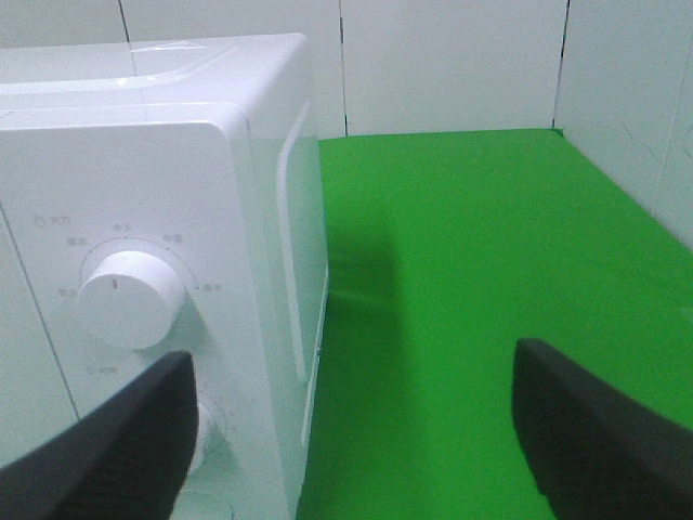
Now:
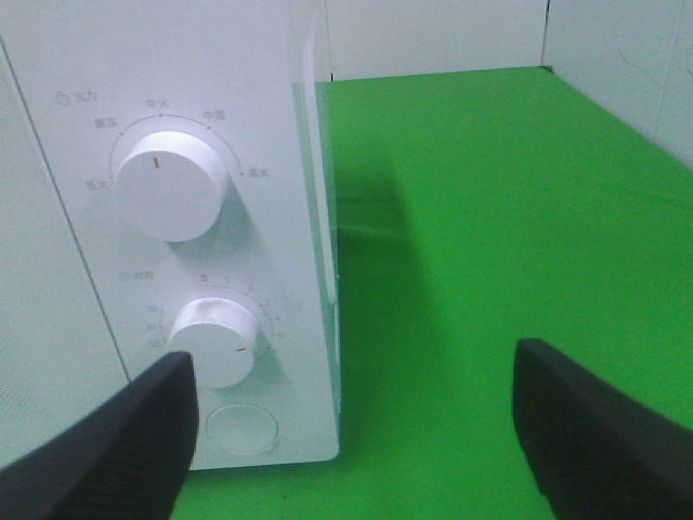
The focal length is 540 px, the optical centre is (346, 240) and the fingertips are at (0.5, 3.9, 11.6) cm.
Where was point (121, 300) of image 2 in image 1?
[88, 390]
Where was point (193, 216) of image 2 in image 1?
[147, 329]
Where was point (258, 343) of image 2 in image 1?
[211, 437]
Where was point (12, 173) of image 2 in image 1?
out of view
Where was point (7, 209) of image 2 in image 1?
out of view
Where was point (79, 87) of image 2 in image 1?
[55, 212]
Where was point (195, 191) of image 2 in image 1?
[148, 308]
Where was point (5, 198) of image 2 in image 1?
out of view
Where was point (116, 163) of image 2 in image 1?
[84, 276]
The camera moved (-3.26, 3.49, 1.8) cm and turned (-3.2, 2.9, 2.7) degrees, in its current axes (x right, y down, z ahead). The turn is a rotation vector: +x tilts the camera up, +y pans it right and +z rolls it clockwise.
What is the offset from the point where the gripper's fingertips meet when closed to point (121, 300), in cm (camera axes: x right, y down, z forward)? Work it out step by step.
In image 1: (88, 390)
Lens distortion: small
Without the rotation = (88, 390) rotated by (3.2, -2.9, -2.7) degrees = (64, 374)
Shift in y = 374 - 300 = 74 px
Pixels from centre = 374 - 240 = 134 px
Depth = (focal length * move down - pixels from centre * move ahead) / shift = (540 * 3.49 - 134 * 1.8) / 74 = (1884.6 - 241.2) / 74 = 1643.4 / 74 = 22.2 cm
Right of the camera = (x - centre x) * depth / focal length = (121 - 346) * 22.2 / 540 = -9.2 cm
Down from the camera = (y - centre y) * depth / focal length = (300 - 240) * 22.2 / 540 = 2.5 cm
Offset = (right, down, depth) - fingertips = (-9.2, 2.5, 22.2) - (0.5, 3.9, 11.6) = (-9.7, -1.4, 10.6) cm
Between the fingers? no
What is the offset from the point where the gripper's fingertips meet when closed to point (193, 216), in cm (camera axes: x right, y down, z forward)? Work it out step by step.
In image 1: (147, 329)
Lens distortion: small
Without the rotation = (147, 329) rotated by (3.2, -2.9, -2.7) degrees = (121, 310)
Shift in y = 310 - 216 = 94 px
Pixels from centre = 310 - 240 = 70 px
Depth = (focal length * move down - pixels from centre * move ahead) / shift = (540 * 3.49 - 70 * 1.8) / 94 = (1884.6 - 126) / 94 = 1758.6 / 94 = 18.7 cm
Right of the camera = (x - centre x) * depth / focal length = (193 - 346) * 18.7 / 540 = -5.3 cm
Down from the camera = (y - centre y) * depth / focal length = (216 - 240) * 18.7 / 540 = -0.8 cm
Offset = (right, down, depth) - fingertips = (-5.3, -0.8, 18.7) - (0.5, 3.9, 11.6) = (-5.8, -4.7, 7.1) cm
Between the fingers? no
